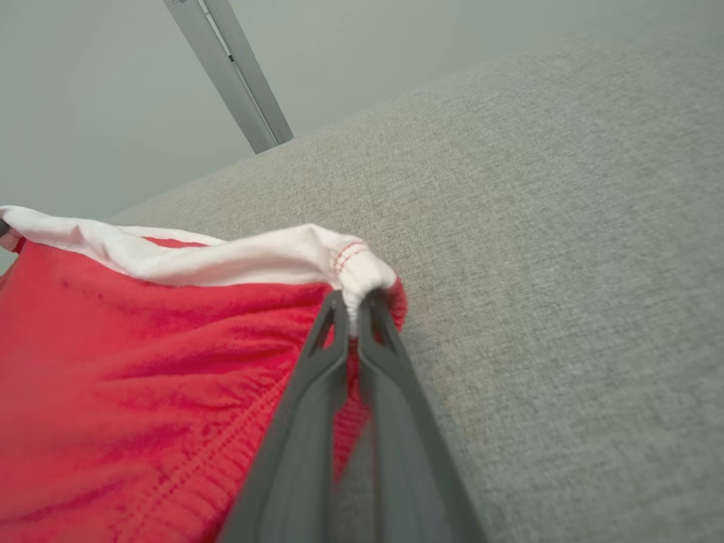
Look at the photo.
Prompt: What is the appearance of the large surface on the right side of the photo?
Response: Grey, finely textured and fabric-like

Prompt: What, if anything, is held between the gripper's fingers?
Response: The edge of a red and white fabric item

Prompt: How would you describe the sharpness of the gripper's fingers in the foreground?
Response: Blurred and out of focus

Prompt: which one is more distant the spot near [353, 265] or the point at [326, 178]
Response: The point at [326, 178].

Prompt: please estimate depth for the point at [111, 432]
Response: 4.4 in.

